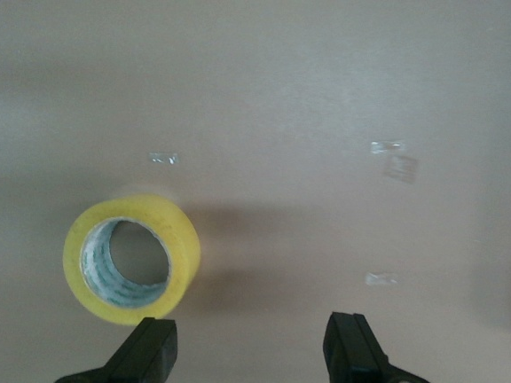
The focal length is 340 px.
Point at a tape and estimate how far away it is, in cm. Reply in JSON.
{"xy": [116, 299], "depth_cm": 30.7}
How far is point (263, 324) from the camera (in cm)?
35.4
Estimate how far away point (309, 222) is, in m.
0.335
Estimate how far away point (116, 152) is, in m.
0.323
